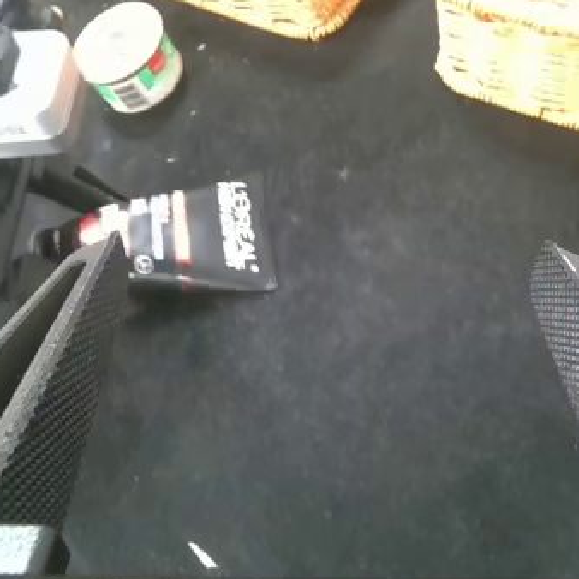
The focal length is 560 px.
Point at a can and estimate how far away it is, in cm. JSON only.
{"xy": [125, 50], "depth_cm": 36.1}
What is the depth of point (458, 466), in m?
0.245
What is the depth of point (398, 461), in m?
0.254
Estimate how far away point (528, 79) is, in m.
0.270
